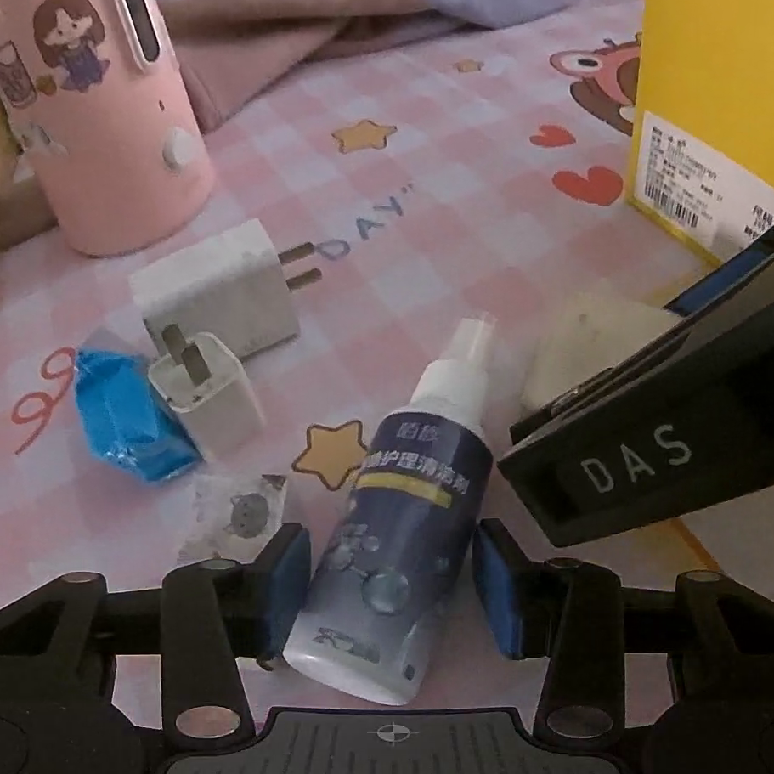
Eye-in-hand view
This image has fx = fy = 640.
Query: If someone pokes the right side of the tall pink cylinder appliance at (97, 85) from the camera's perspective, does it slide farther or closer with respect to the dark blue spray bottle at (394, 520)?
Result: farther
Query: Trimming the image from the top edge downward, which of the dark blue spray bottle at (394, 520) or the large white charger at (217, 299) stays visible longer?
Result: the dark blue spray bottle
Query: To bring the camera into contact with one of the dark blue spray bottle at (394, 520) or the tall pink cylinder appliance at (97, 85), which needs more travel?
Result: the tall pink cylinder appliance
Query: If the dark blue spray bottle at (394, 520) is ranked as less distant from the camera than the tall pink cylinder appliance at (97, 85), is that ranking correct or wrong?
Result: correct
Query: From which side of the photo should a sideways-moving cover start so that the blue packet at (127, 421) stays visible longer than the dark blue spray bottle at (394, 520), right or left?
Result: right
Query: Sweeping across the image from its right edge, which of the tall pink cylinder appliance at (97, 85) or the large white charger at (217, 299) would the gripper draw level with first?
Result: the large white charger
